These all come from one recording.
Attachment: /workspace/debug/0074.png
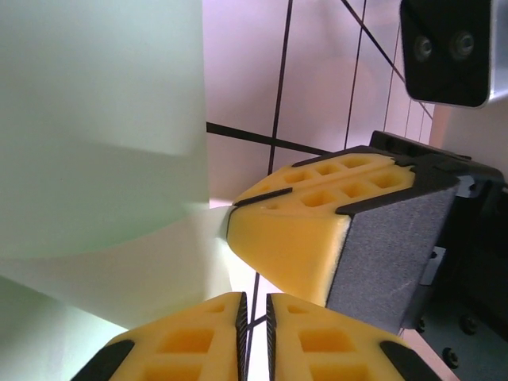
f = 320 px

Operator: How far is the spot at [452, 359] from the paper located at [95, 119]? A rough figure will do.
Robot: 14 cm
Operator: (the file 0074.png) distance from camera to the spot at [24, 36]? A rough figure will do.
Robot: 7 cm
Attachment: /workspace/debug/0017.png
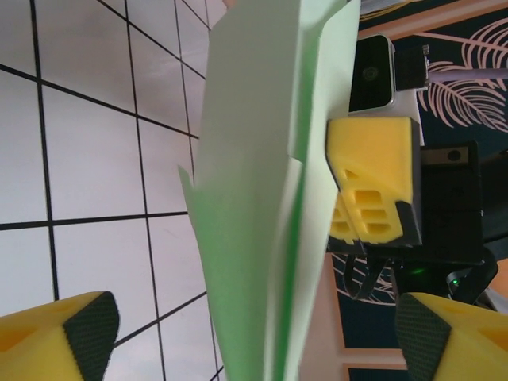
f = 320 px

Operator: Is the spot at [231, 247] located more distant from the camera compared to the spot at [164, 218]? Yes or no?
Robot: No
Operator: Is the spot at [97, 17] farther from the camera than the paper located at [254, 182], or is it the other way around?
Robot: The spot at [97, 17]
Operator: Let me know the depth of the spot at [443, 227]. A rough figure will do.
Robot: 15 cm
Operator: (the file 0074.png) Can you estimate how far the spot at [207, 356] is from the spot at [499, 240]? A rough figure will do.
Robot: 10 cm
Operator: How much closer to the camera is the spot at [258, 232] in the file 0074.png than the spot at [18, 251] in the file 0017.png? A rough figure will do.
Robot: 9 cm
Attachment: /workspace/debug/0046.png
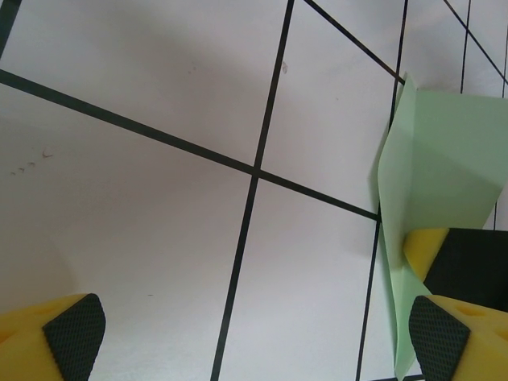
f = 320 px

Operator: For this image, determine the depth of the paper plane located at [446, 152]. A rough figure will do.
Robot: 23 cm
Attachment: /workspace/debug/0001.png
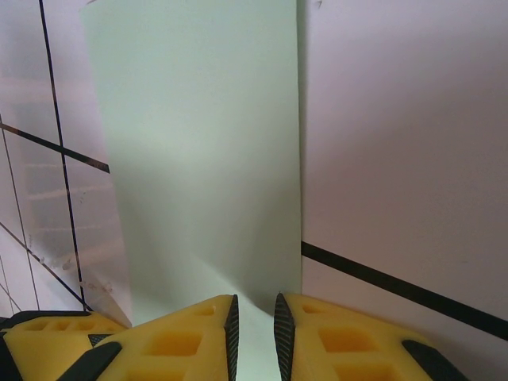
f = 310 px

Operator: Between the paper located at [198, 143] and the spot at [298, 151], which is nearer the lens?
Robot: The spot at [298, 151]
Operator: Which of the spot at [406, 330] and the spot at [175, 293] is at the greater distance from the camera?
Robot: The spot at [175, 293]
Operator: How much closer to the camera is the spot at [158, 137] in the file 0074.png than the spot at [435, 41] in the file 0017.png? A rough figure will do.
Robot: 55 cm
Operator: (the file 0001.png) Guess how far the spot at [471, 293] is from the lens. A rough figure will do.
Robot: 6 cm
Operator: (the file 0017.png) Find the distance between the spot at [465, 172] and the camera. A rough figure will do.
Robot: 16 cm
